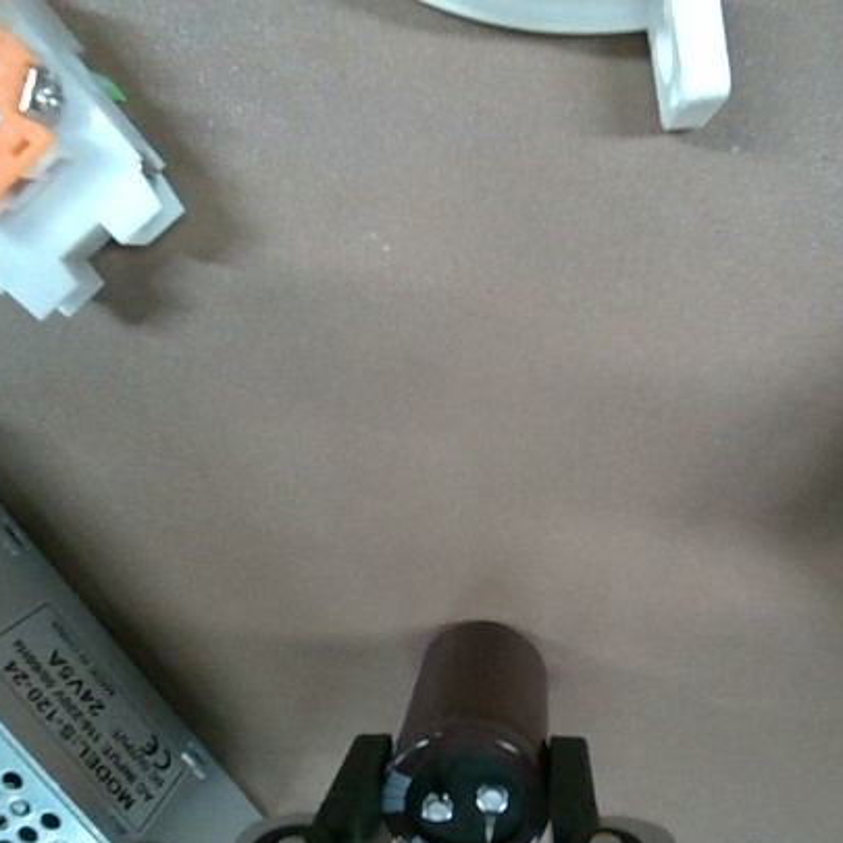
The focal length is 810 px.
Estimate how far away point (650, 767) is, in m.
0.187
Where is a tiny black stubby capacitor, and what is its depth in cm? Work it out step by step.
Position in the image: (463, 792)
Edges: (398, 747), (544, 747)
Span in pixels = 544 - 398 = 146 px
True span: about 2.5 cm
Depth = focal length * true span / span in pixels = 810 * 2.5 / 146 = 13.9 cm
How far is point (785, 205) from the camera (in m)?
0.152
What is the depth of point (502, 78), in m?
0.147
